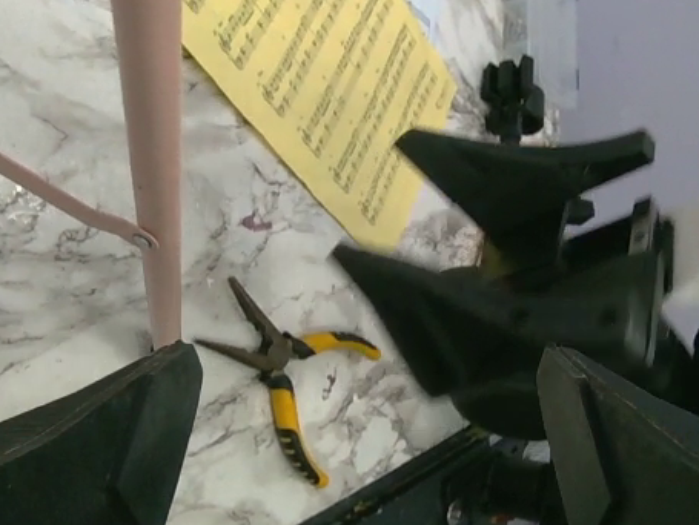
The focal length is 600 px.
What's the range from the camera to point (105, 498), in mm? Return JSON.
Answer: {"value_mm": 104}
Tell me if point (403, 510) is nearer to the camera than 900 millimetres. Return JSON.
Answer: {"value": true}
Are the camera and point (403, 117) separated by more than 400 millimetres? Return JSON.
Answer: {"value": true}
